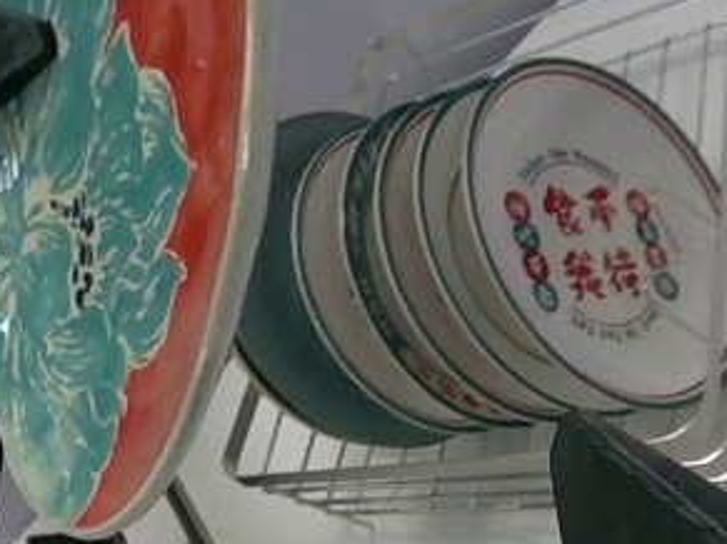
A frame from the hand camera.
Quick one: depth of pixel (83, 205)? That's 11.4 inches.
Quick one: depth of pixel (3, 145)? That's 13.2 inches.
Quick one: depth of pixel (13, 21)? That's 12.5 inches.
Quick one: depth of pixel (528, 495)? That's 22.9 inches.
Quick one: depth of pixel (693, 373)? That's 19.8 inches.
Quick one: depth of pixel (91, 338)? That's 10.8 inches.
